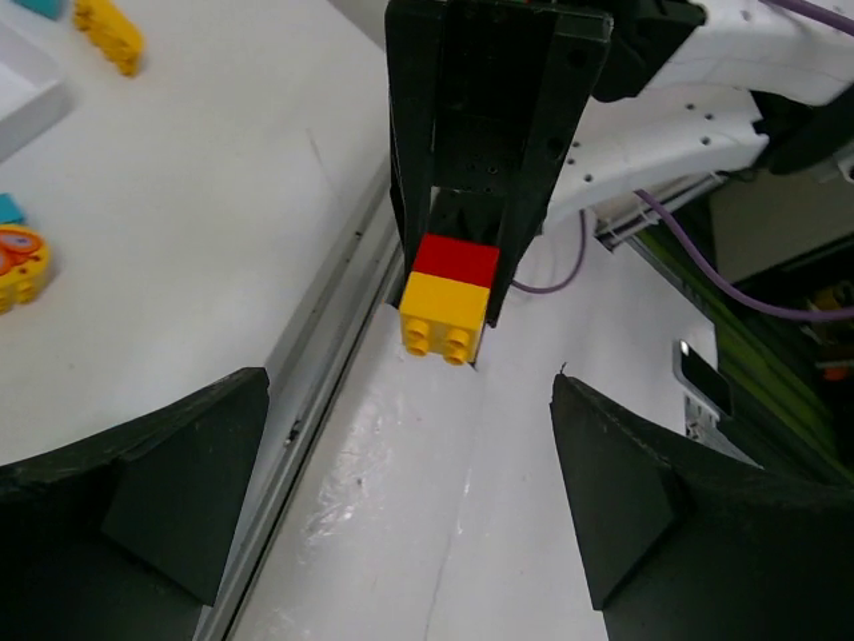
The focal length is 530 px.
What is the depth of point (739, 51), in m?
0.33
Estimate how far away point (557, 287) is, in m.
0.70
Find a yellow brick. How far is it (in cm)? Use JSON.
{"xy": [443, 310], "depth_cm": 20.2}
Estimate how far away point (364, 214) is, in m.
0.56
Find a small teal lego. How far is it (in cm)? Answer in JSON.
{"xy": [10, 212], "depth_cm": 32.8}
